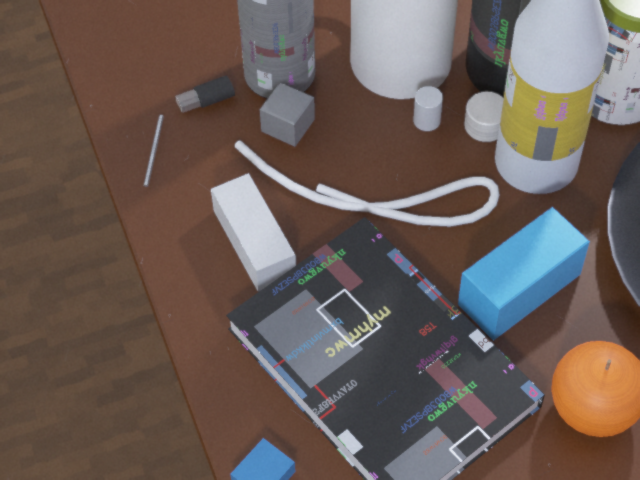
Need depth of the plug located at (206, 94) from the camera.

104.6 centimetres

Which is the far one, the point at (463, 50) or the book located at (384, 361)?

The point at (463, 50)

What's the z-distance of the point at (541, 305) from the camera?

96.1 centimetres

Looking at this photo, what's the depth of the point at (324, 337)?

92.8 centimetres

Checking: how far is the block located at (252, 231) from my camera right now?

96.2 centimetres

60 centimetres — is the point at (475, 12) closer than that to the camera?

No

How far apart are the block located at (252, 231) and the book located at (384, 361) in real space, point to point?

12.9 centimetres

